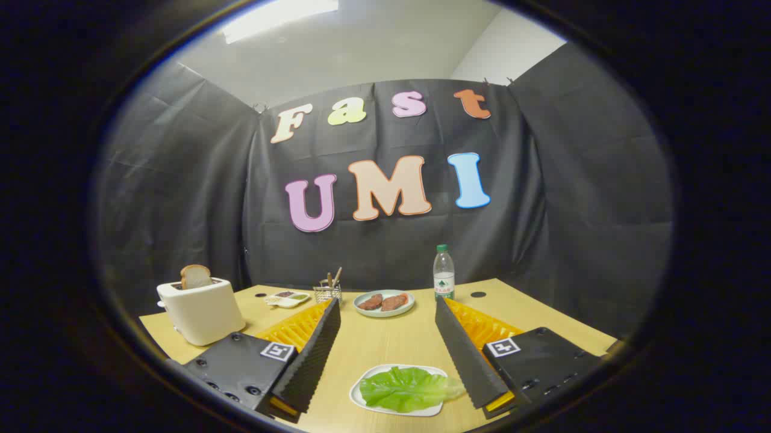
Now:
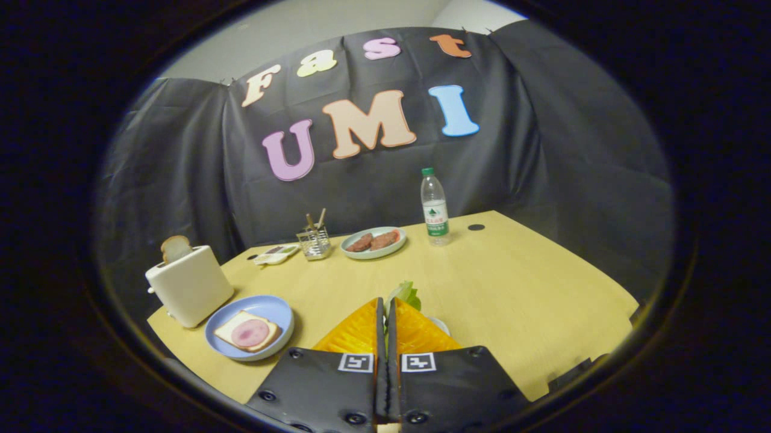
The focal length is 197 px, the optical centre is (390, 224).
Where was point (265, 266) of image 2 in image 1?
[276, 308]
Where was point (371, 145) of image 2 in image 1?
[389, 212]
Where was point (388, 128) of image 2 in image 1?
[407, 197]
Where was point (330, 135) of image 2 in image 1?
[353, 194]
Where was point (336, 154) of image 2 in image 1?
[355, 215]
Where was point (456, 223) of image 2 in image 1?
[461, 290]
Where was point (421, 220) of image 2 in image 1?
[430, 286]
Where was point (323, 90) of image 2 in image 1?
[351, 145]
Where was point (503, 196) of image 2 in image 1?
[505, 264]
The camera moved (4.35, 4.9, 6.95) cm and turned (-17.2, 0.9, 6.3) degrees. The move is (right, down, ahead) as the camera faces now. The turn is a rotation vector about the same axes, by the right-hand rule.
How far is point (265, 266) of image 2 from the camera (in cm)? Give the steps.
In image 1: (276, 308)
Lens distortion: too large to triangulate
Depth by eye ≈ 58.7 cm
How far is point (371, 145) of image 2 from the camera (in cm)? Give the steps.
In image 1: (389, 212)
Lens distortion: too large to triangulate
Depth by eye ≈ 81.2 cm
